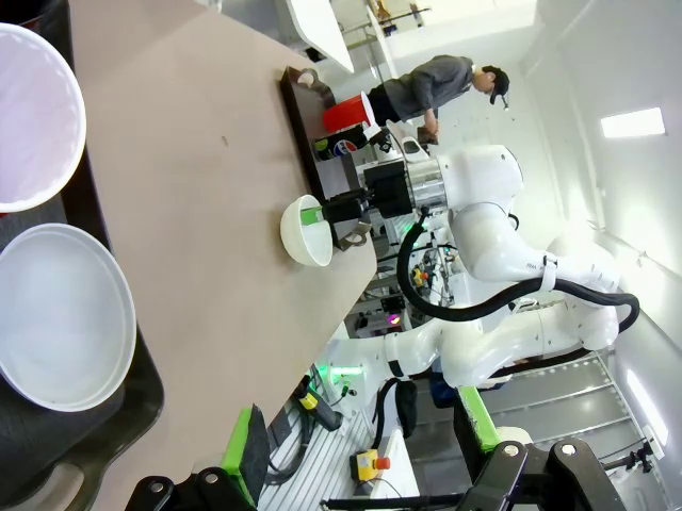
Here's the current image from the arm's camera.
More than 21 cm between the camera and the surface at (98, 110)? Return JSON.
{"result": true}

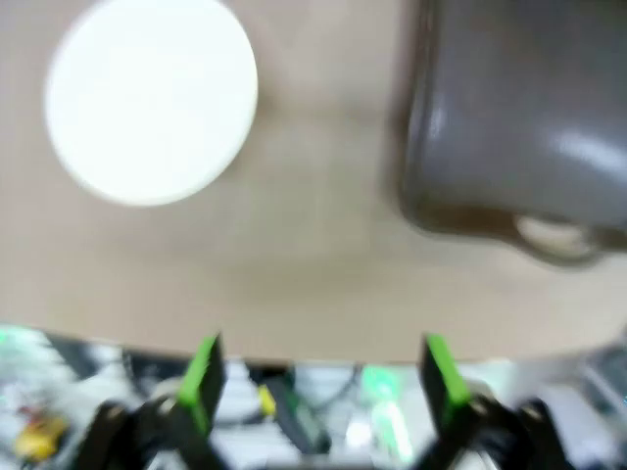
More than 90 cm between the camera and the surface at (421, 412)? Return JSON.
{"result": false}

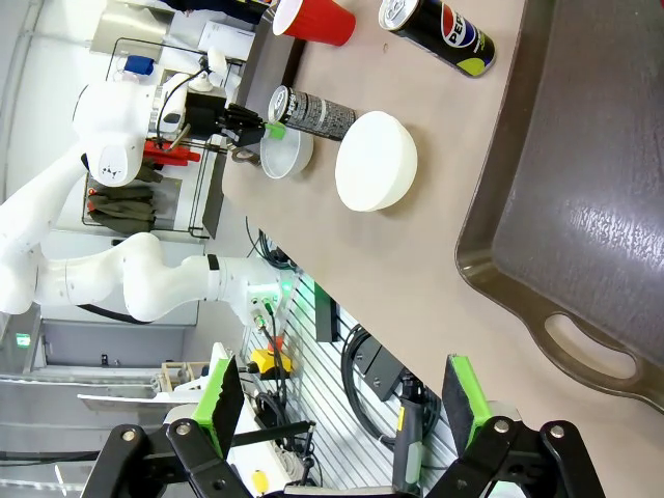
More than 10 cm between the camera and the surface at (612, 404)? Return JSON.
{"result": true}

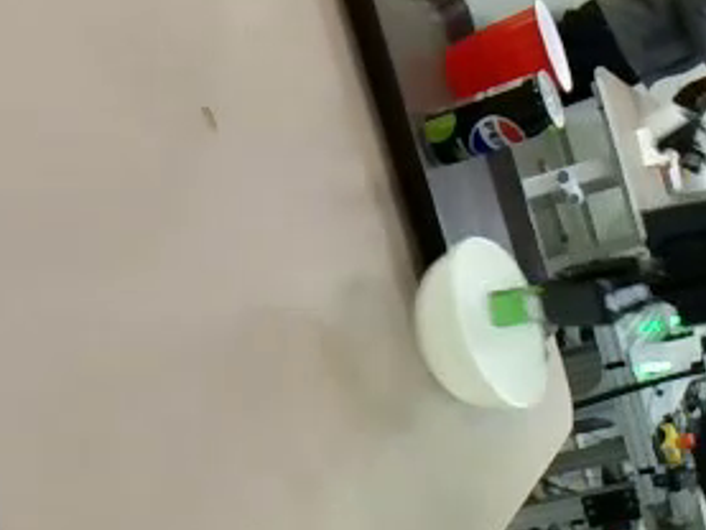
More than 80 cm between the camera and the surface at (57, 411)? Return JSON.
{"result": false}

